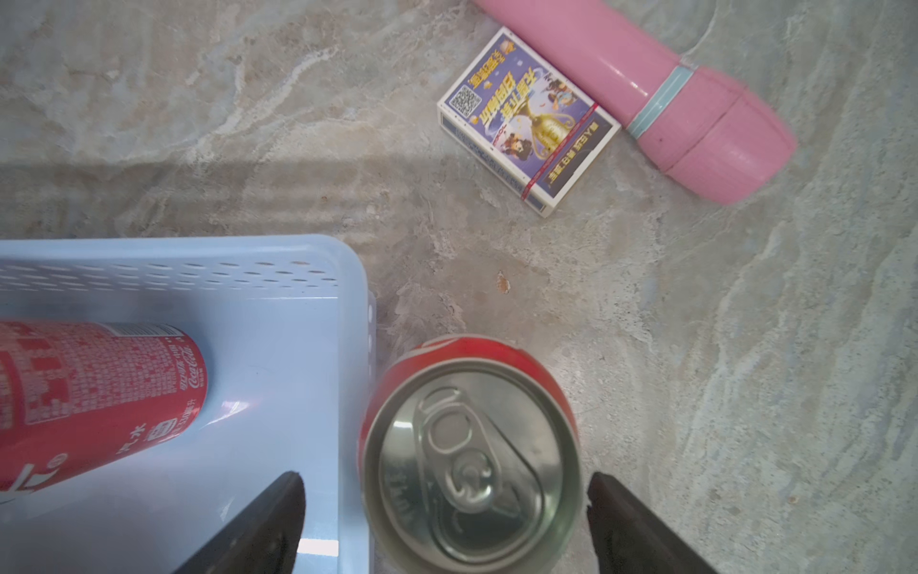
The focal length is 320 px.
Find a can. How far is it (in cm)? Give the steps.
Pixel: (470, 447)
Edge pixels: (358, 454), (579, 454)
Apparent span = 579 - 358 = 221 px
True span ≈ 5.6 cm
Distance = focal length × true span / apparent span = 320 × 5.6 / 221 = 8.1 cm
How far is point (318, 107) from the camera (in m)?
0.207
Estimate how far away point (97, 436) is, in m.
0.132
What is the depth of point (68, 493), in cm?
19.2
